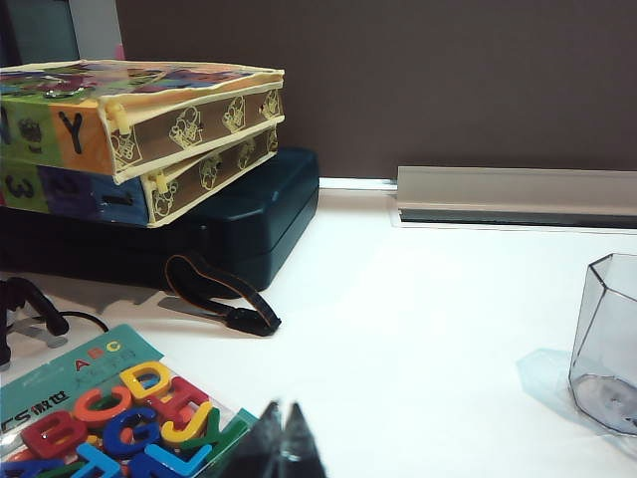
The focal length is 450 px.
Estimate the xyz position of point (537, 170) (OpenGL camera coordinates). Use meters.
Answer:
(0.315, 0.104, -0.679)

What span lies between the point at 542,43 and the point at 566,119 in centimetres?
12.0

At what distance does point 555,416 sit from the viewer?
0.318 m

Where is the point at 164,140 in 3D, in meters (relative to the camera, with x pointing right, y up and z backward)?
(-0.133, 0.082, -0.373)

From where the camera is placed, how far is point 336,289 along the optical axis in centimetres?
46.8

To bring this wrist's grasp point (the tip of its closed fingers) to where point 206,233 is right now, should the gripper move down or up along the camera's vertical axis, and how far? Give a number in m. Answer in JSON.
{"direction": "up", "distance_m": 0.044}

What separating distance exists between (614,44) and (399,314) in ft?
1.690

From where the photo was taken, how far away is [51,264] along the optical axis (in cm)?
47.7

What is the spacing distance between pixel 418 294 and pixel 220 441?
264mm

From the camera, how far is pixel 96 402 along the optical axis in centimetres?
27.6

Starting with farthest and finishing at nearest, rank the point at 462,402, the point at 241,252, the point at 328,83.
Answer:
the point at 328,83
the point at 241,252
the point at 462,402

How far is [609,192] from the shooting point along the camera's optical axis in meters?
0.684

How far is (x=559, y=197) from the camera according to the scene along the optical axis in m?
0.690

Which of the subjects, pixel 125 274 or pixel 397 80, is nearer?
pixel 125 274

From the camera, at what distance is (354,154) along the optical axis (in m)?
0.722

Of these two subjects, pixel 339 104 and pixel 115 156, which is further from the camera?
pixel 339 104

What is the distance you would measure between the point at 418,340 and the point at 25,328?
34.9 centimetres

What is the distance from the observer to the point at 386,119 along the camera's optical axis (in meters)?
0.694

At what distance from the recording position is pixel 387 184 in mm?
741

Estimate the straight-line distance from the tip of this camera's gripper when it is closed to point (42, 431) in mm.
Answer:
232

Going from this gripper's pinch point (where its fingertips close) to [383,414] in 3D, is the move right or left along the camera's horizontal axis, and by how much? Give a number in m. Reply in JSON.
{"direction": "right", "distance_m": 0.049}

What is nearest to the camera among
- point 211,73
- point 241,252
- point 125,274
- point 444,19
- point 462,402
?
point 462,402

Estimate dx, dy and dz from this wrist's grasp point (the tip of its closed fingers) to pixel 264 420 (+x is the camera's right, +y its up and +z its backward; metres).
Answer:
(-0.033, -0.083, -0.210)

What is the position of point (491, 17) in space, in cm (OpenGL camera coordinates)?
(22.5, 30.5, -62.2)

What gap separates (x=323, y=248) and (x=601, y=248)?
0.342m

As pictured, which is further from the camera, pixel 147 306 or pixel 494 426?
pixel 147 306

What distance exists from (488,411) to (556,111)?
52.1 centimetres
